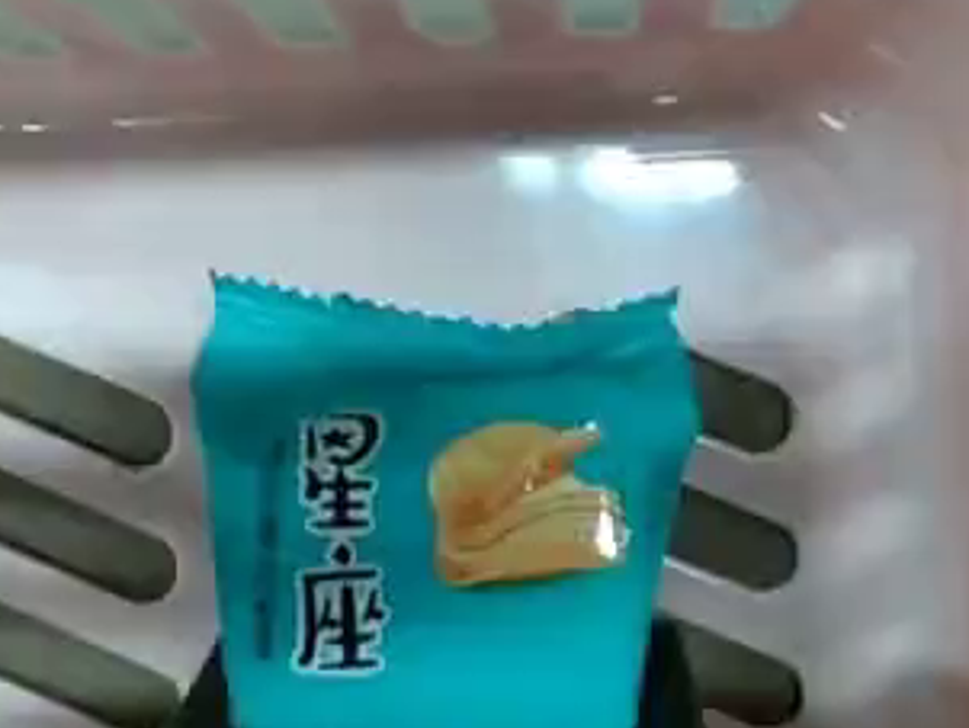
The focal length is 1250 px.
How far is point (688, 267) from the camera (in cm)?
16.3
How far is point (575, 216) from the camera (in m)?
0.16
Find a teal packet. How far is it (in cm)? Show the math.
Pixel: (441, 492)
Opposite edges: (222, 639), (646, 639)
Apparent size = 646 − 222 = 424 px
Real size ≈ 4.3 cm
Depth = focal length × real size ÷ apparent size = 1250 × 4.3 ÷ 424 = 12.7 cm
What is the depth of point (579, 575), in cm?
12.8
